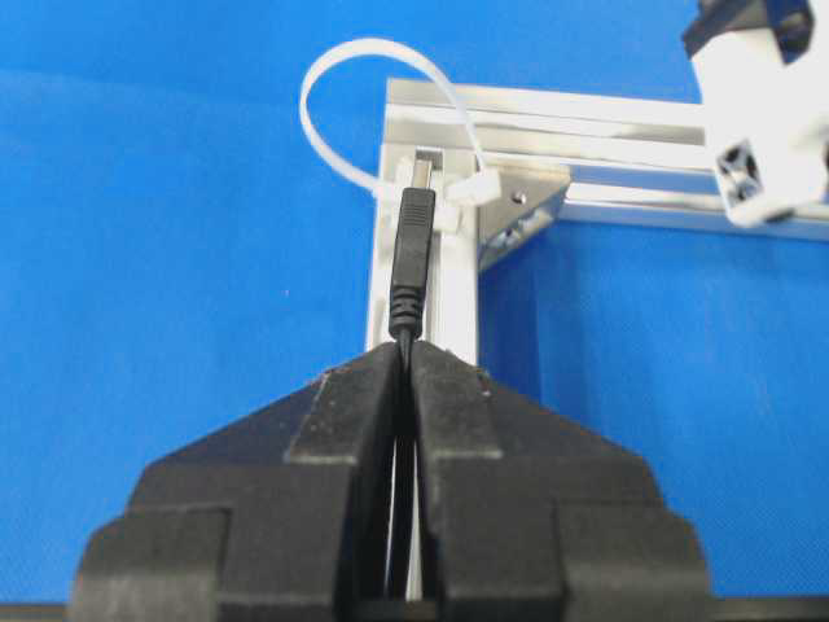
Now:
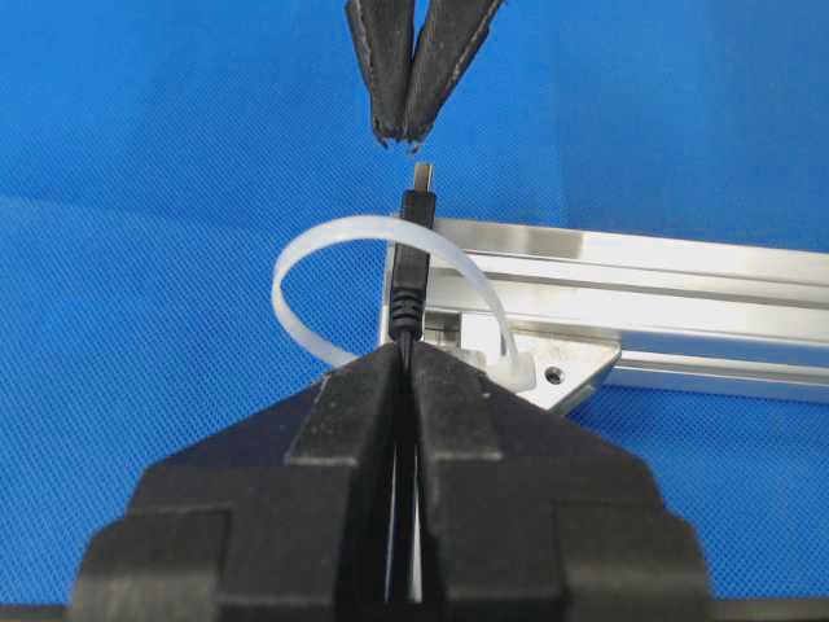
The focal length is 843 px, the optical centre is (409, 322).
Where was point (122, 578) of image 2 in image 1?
on the gripper
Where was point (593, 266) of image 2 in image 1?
[544, 117]
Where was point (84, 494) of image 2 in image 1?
[149, 298]
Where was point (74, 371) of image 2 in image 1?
[134, 210]
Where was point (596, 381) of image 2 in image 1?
[552, 211]
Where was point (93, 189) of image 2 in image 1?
[139, 75]
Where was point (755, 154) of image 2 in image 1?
hidden
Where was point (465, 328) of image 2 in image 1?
[447, 160]
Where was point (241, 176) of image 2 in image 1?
[261, 65]
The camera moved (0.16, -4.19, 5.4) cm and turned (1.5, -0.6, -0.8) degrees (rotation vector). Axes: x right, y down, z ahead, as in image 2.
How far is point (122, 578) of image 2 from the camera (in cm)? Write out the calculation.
Same point in image 1: it moves with the camera, so can't triangulate
Depth by eye ~ 7.5 cm
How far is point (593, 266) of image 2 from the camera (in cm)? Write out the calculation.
Same point in image 1: (544, 117)
Lens distortion: small
Without the rotation = (544, 117) rotated by (-1.5, 0.6, 0.8) degrees = (555, 142)
Shift in y = 142 - 266 = -124 px
Pixels from centre = 142 - 322 = -180 px
Depth = (focal length * move down - pixels from centre * move ahead) / shift = (843 * (-4.19) - (-180) * 5.4) / (-124) = (-3532.17 - (-972)) / (-124) = -2560.17 / (-124) = 20.6 cm
